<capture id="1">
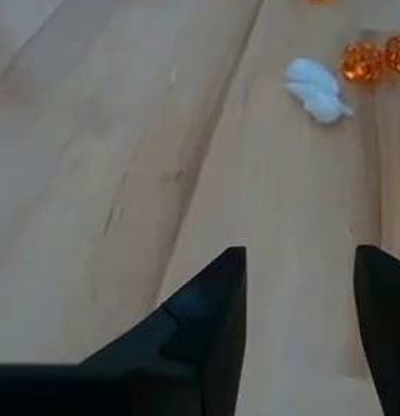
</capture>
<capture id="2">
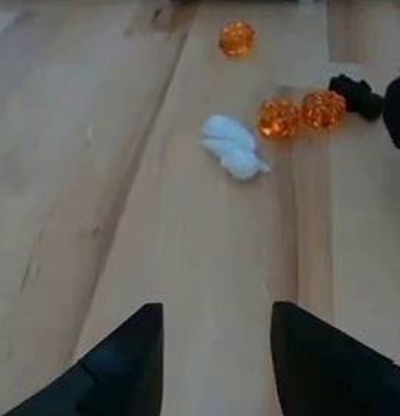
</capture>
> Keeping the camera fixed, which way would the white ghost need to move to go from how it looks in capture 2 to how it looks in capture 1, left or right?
Right.
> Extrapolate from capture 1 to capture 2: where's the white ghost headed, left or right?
Left.
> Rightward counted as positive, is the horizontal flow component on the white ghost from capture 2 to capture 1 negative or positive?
Positive.
